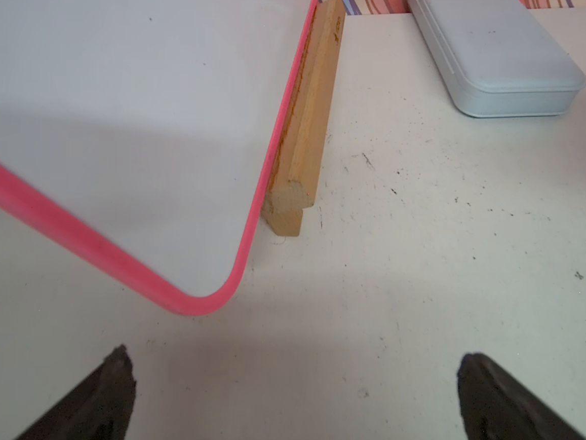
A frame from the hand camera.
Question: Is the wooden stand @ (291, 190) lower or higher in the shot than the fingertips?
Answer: Higher.

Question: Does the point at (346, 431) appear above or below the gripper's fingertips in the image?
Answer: Below.

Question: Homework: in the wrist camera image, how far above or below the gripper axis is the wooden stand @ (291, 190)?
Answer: 12 mm up.

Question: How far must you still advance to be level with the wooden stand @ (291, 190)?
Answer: About 78 mm.

